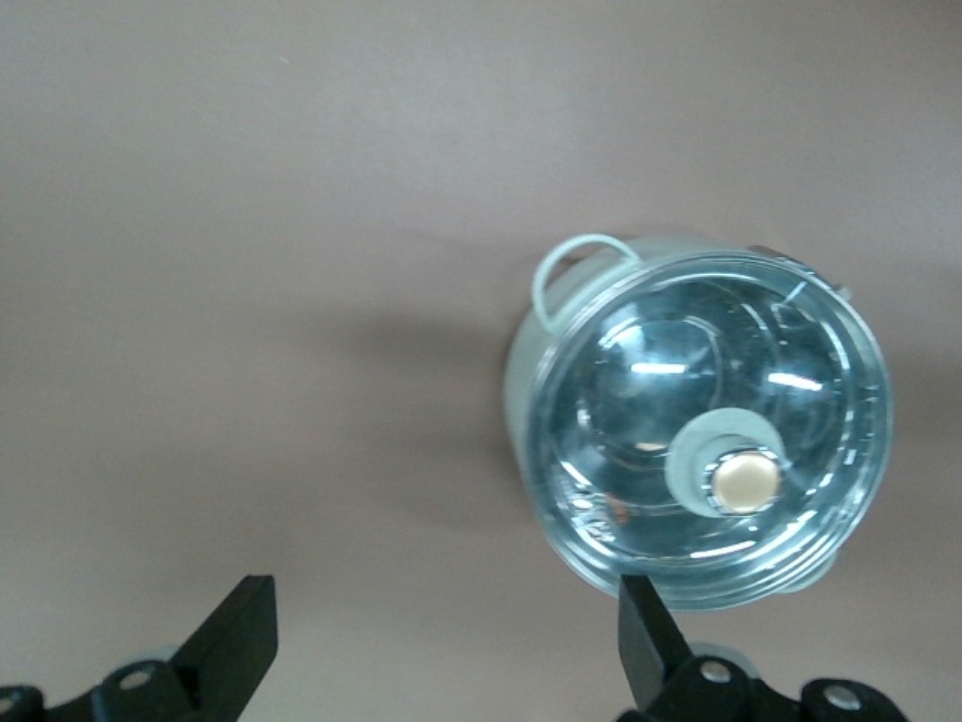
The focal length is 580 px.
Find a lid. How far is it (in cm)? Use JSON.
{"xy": [710, 435], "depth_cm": 33.2}
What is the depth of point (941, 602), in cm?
57.3
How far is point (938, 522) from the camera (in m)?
0.55
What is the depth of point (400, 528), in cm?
52.7
